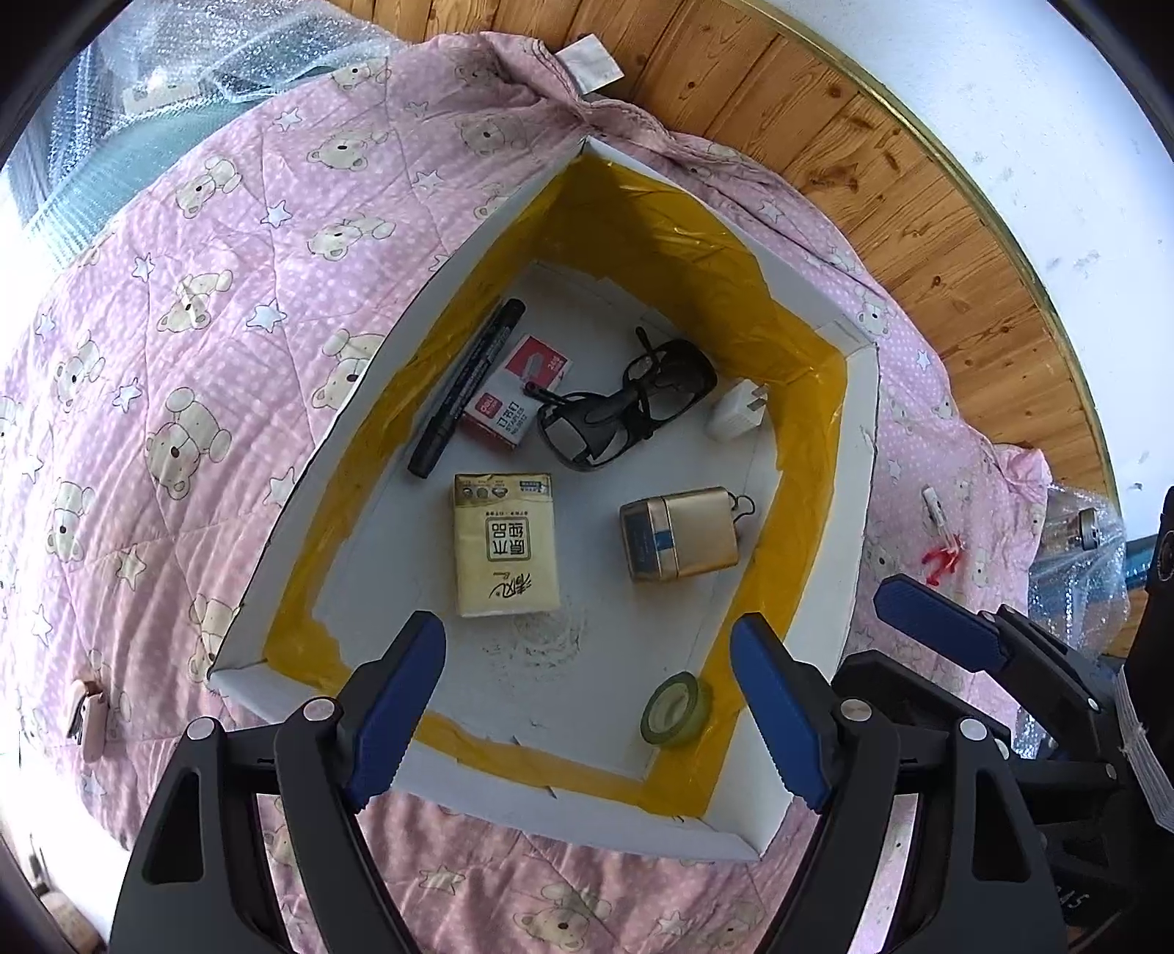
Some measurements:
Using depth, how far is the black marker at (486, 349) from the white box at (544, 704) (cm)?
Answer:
From the black marker at (486, 349) to the white box at (544, 704) it is 21.5 centimetres.
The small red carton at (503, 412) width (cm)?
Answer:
The small red carton at (503, 412) has a width of 3.6 centimetres.
